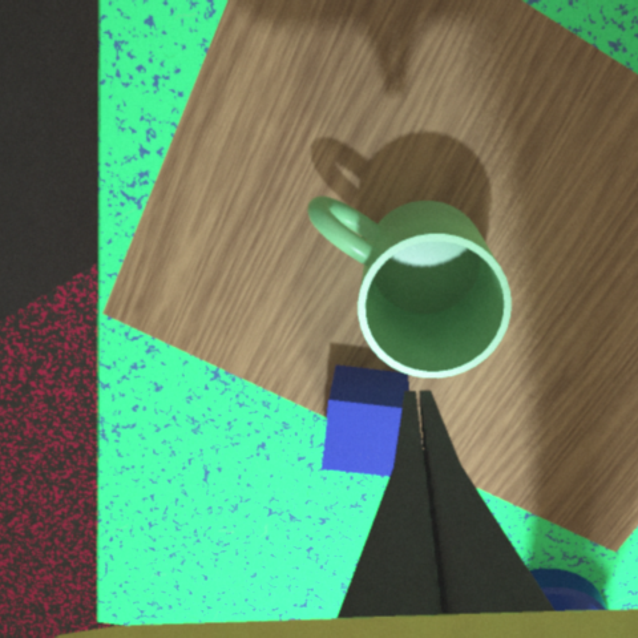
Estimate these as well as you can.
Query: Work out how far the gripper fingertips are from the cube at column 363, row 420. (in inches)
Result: ~6.2 inches
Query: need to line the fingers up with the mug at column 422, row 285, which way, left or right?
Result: right
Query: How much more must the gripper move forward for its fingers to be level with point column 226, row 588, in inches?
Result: ~7.0 inches
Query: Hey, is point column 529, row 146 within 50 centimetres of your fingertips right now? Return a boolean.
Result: true
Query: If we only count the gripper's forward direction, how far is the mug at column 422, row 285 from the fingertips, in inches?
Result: ~6.8 inches
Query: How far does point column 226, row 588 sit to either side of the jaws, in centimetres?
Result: 12.3 centimetres left
